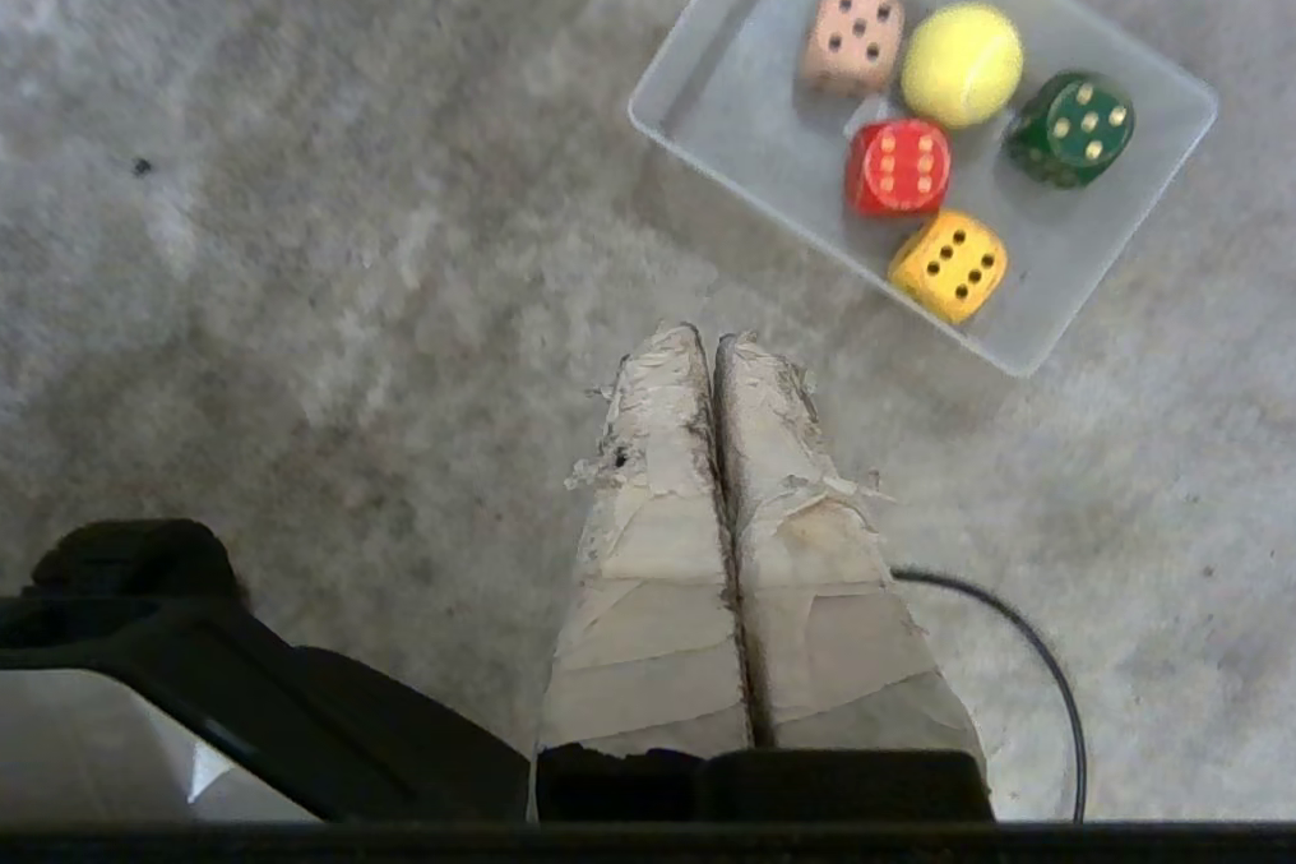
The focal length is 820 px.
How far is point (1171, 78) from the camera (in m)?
0.42
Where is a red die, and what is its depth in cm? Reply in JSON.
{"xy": [897, 167], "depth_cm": 44.9}
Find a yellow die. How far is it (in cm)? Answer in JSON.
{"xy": [948, 266], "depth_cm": 45.2}
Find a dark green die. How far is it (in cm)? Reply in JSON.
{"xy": [1072, 126], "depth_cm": 44.0}
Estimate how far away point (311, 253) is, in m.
0.52
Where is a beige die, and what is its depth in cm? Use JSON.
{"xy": [851, 35], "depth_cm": 44.2}
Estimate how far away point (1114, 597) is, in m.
0.53
